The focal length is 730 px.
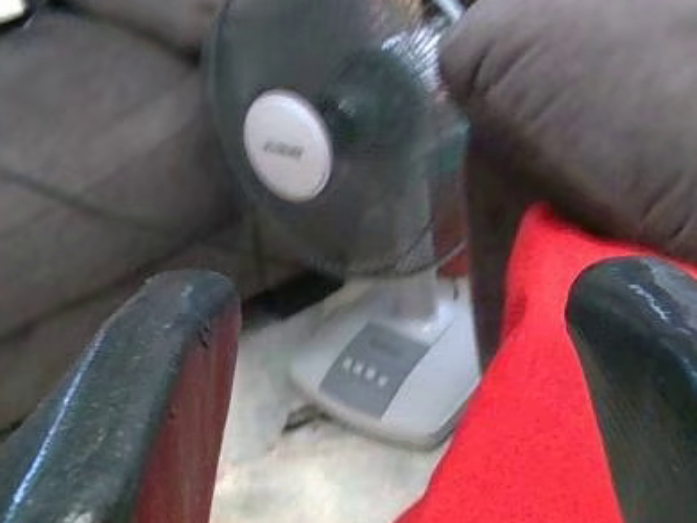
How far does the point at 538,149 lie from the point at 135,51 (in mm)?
577

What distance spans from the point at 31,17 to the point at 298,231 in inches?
21.25

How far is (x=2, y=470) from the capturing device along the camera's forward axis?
6.1 centimetres

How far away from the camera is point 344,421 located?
2.917 feet

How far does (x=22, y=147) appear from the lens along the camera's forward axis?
2.406 feet

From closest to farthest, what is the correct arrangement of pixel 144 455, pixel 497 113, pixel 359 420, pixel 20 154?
pixel 144 455 → pixel 497 113 → pixel 20 154 → pixel 359 420

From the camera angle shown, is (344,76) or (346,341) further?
(346,341)

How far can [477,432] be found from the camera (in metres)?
0.41

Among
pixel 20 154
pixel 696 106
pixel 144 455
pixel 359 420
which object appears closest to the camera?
pixel 144 455

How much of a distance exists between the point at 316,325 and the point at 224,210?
27.7 cm

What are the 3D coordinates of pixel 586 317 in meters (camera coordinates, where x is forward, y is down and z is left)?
(0.100, 0.008, -0.033)

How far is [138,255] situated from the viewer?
830 mm

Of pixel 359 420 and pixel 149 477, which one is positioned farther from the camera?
pixel 359 420

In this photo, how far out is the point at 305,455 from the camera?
884 millimetres

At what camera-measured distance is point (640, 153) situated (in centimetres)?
37.6

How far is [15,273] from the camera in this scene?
74.6 cm

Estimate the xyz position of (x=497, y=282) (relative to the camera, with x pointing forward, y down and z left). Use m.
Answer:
(0.561, 0.016, -0.115)

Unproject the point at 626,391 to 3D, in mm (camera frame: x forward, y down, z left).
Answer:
(87, 16, -34)

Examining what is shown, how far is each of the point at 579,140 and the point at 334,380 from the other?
1.897 ft

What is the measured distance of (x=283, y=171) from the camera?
68.6cm

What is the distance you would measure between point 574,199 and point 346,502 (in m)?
0.53

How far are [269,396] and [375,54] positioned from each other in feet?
1.69

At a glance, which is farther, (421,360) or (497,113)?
(421,360)
